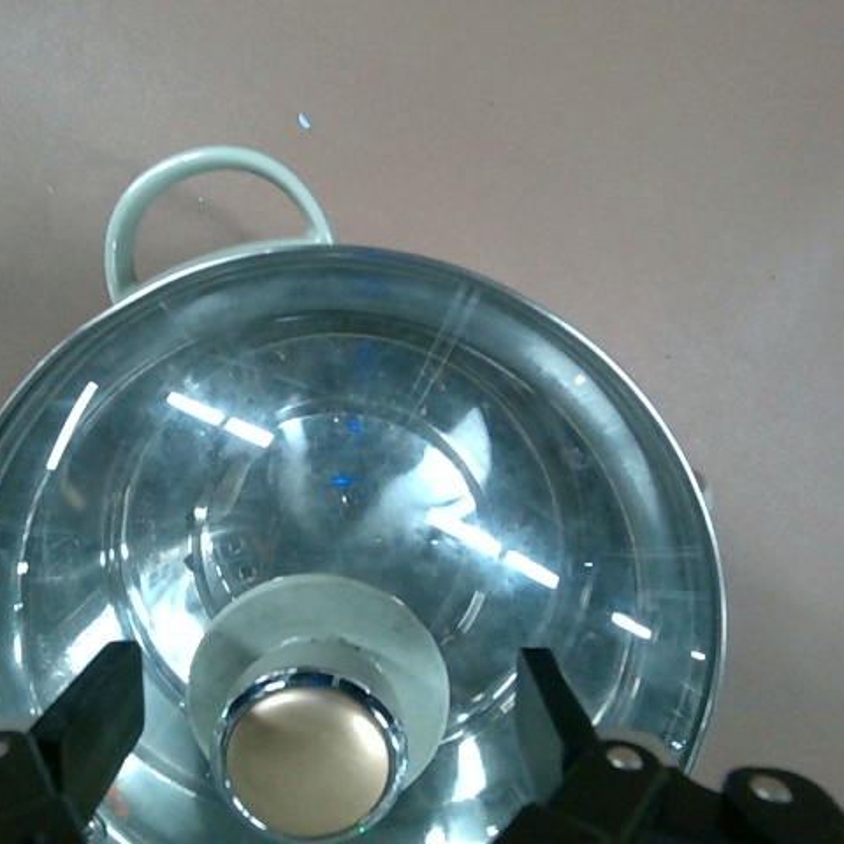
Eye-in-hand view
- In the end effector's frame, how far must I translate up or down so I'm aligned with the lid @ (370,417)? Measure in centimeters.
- 5.6 centimeters up.
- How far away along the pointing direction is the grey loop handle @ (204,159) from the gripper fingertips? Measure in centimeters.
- Approx. 4.7 centimeters.
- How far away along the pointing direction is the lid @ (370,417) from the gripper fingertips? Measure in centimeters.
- Approx. 13.2 centimeters.
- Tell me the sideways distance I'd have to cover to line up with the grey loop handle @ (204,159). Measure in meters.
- 0.039 meters left.
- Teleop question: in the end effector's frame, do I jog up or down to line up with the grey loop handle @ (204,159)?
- Up.
